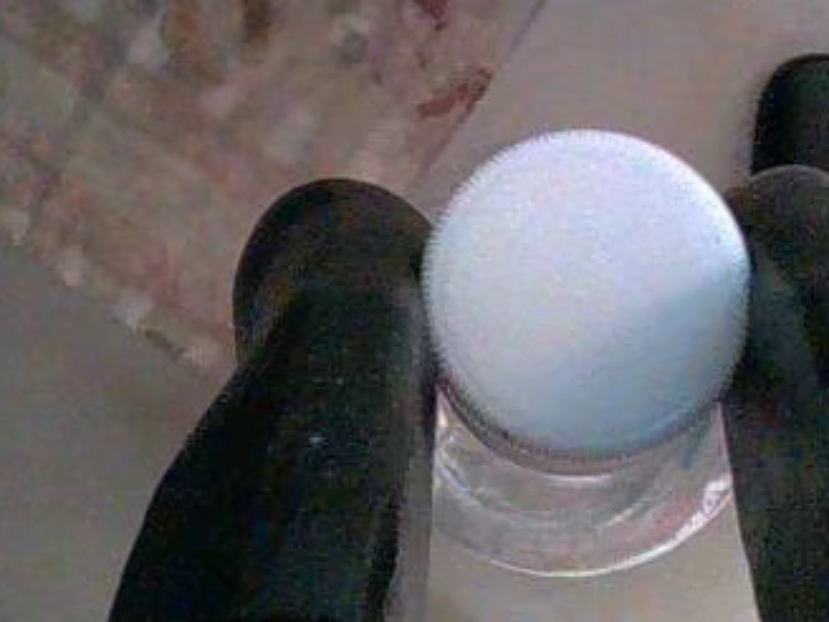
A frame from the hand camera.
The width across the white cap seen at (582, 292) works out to 1.0in.
